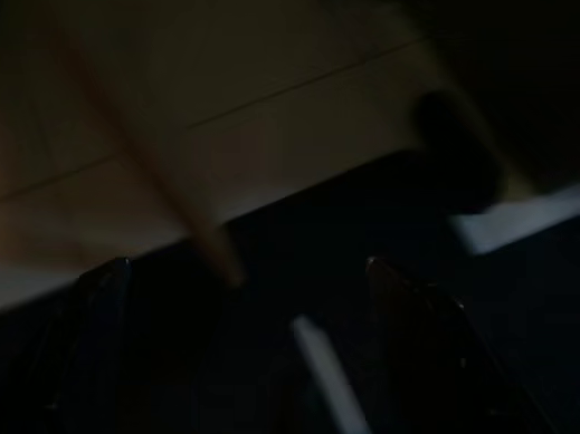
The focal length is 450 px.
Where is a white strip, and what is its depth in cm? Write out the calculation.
Pixel: (317, 351)
Edges: (325, 398), (350, 386)
Apparent size = sqrt((350 - 325)^2 + (398 - 386)^2) = 28 px
Real size: about 4.0 cm
Distance from the camera = focal length * real size / apparent size = 450 * 4.0 / 28 = 64.3 cm
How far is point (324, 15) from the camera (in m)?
0.841
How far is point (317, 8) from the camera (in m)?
0.844
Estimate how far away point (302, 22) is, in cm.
83.7
